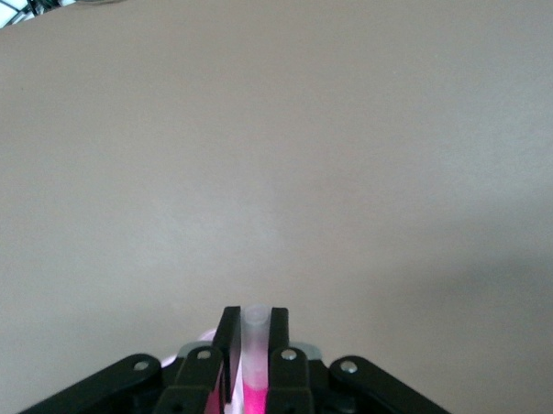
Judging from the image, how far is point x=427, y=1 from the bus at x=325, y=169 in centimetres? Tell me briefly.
The camera can't see the bus from here.
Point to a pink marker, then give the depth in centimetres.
x=255, y=369, 16.3 cm
